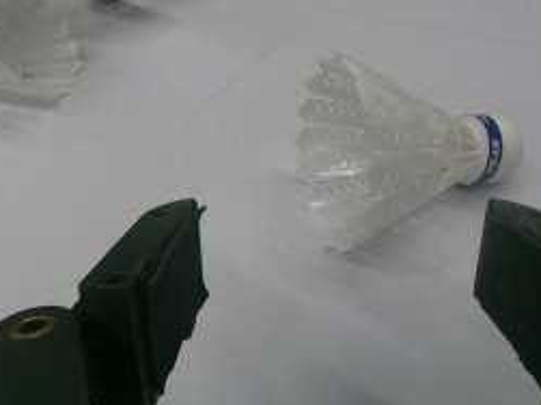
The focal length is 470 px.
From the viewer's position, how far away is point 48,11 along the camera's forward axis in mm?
263

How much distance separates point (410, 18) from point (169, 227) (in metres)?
0.248

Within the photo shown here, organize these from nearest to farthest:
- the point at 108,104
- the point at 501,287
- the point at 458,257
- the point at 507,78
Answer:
1. the point at 501,287
2. the point at 458,257
3. the point at 507,78
4. the point at 108,104

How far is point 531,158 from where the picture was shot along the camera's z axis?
18.6 centimetres

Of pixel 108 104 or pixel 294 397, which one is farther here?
pixel 108 104

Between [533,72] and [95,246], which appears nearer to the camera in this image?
[95,246]

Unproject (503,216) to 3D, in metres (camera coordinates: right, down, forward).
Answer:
(0.047, 0.003, 0.092)

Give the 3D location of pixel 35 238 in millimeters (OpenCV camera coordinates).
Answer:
(-91, 14, 187)

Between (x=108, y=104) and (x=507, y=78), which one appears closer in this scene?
(x=507, y=78)

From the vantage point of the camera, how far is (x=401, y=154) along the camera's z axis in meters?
0.137

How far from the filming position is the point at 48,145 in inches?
9.08

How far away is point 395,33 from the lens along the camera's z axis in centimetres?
27.0

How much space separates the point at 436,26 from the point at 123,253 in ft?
0.829

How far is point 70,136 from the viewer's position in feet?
0.766

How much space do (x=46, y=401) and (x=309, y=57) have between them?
0.235m

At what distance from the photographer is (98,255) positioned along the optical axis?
17.6cm

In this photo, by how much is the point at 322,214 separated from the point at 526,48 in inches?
6.48

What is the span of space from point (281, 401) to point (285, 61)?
18.8cm

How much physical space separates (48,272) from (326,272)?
101 mm

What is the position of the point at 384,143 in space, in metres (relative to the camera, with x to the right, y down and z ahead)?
(0.033, -0.017, 0.135)

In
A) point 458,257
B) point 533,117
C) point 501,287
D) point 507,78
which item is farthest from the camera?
point 507,78

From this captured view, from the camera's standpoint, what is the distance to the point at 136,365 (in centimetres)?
7.1

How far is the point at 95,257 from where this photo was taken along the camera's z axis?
0.575 ft
